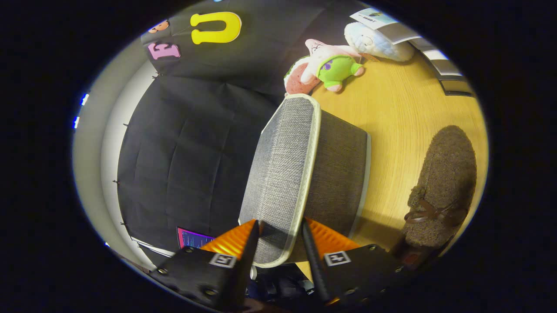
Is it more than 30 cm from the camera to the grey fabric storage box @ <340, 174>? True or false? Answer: false
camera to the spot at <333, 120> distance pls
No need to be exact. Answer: The distance between the lens and the spot at <333, 120> is 16 cm.
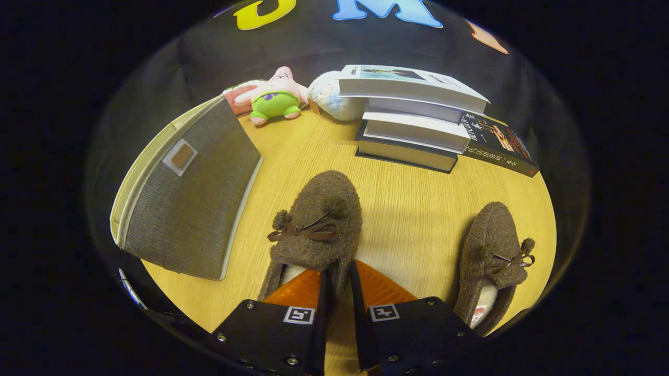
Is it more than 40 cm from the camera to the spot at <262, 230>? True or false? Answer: false
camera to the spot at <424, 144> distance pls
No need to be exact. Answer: The distance between the lens and the spot at <424, 144> is 19 cm.
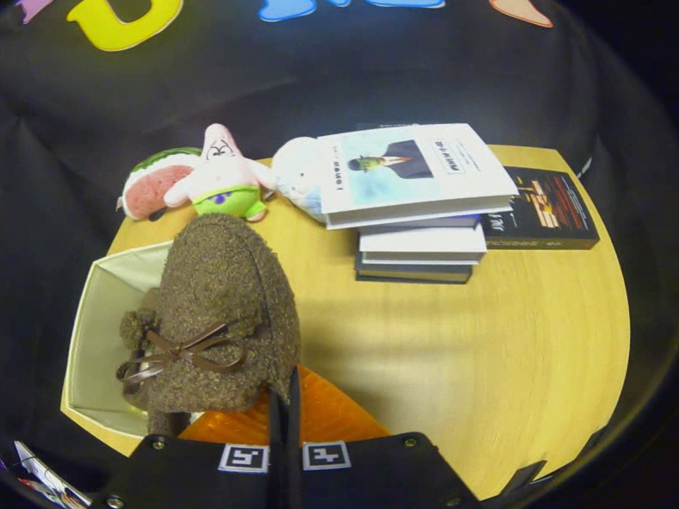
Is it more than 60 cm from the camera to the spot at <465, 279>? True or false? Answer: false
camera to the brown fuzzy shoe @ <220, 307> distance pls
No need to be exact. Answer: The distance between the lens and the brown fuzzy shoe @ <220, 307> is 12 cm.
